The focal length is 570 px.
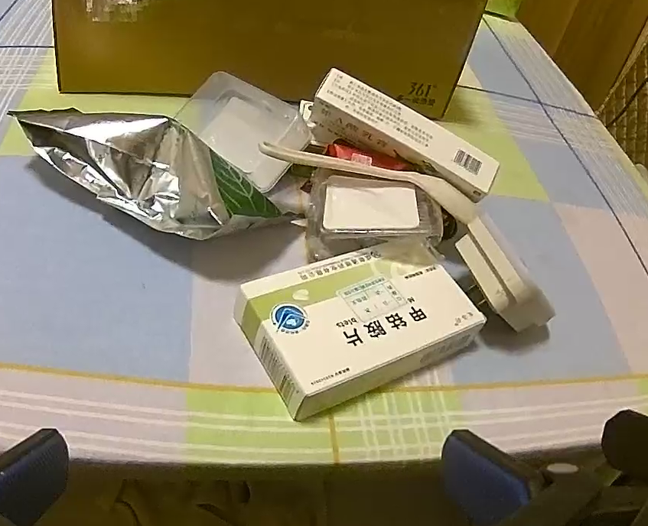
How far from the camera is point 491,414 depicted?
1.014ft

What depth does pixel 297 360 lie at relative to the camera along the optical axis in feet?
0.91

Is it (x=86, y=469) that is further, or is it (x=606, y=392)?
(x=606, y=392)

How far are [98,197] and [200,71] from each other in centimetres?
15.5

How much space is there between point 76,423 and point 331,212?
18.7 centimetres

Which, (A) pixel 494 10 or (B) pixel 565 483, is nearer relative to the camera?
(B) pixel 565 483

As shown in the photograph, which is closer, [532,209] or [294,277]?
[294,277]

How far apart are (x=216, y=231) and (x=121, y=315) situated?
6.9 cm

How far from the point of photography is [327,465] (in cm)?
26.9

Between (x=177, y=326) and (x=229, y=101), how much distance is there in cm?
16.6

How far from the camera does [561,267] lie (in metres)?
0.41

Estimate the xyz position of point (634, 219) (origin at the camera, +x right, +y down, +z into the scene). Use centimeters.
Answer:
(29.6, -4.4, 48.5)

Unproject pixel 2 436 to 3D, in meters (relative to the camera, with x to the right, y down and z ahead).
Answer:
(-0.151, 0.082, 0.231)

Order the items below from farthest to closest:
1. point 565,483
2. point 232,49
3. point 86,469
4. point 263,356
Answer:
point 232,49
point 263,356
point 86,469
point 565,483

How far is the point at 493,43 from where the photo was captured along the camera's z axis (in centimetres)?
67.6

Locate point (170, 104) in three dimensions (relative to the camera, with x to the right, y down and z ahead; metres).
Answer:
(-0.119, -0.127, 0.430)

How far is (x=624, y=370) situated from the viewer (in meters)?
0.36

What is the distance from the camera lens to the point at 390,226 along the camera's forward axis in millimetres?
326

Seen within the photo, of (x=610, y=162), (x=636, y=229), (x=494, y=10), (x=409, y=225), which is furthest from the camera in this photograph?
(x=494, y=10)

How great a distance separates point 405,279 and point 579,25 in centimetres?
102.9

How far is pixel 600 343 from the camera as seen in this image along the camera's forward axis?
36.7cm

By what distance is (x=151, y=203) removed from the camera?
319 mm

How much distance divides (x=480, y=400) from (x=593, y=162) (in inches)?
13.51
